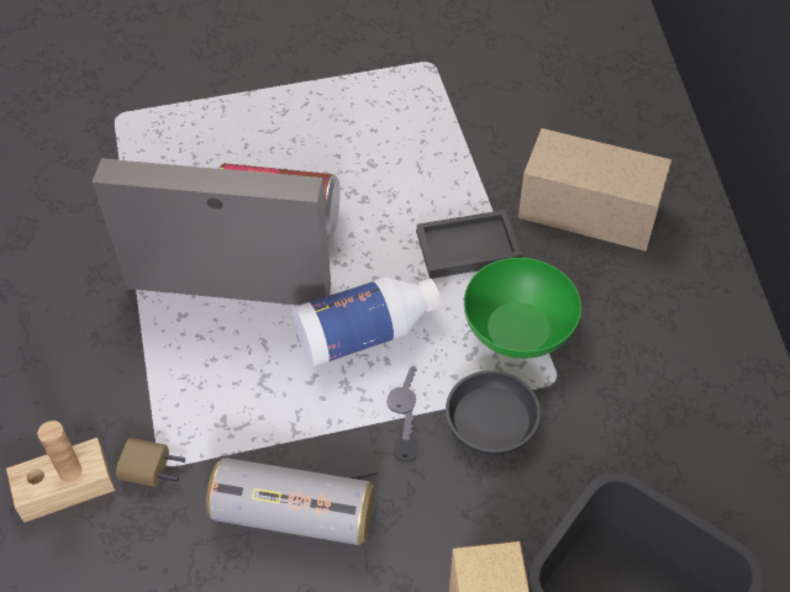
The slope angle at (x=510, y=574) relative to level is 0°.
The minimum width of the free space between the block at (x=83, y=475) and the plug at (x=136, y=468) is 0.6 cm.
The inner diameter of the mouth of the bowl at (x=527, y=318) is 10.8 cm.
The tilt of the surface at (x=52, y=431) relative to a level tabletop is 0°.
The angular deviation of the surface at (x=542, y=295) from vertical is 44°.
